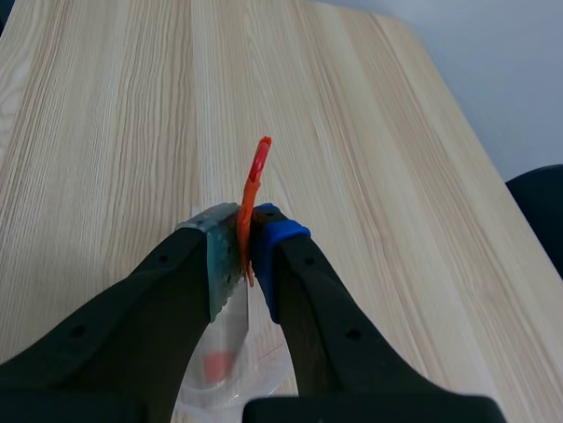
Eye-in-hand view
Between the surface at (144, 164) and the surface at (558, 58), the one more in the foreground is the surface at (144, 164).
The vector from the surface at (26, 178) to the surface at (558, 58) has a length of 77 cm.
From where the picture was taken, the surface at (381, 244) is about 37 cm away.
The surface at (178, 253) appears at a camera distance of 9 cm.
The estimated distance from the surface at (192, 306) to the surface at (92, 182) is 27 cm.
